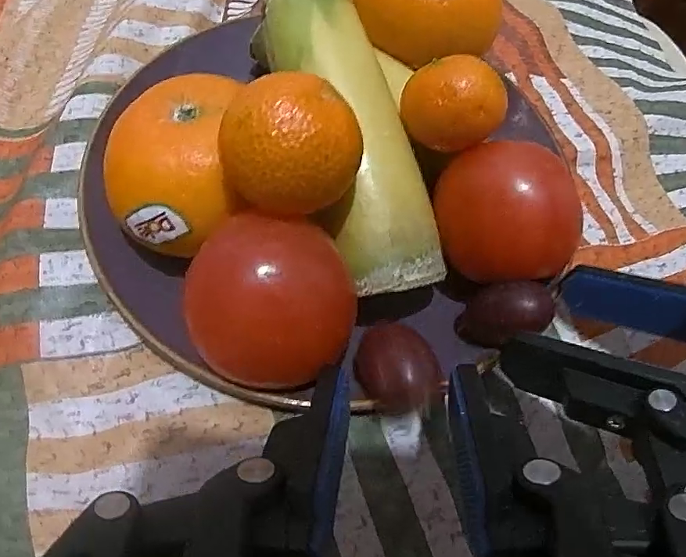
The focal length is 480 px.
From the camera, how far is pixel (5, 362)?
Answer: 13.4 cm or so.
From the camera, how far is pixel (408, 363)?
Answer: 12.1 cm or so.
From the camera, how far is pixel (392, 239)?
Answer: 13.6 cm or so.
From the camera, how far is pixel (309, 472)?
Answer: 8.3 cm or so.
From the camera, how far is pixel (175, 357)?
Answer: 13.2 cm or so.
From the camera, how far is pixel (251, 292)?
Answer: 11.2 cm or so.
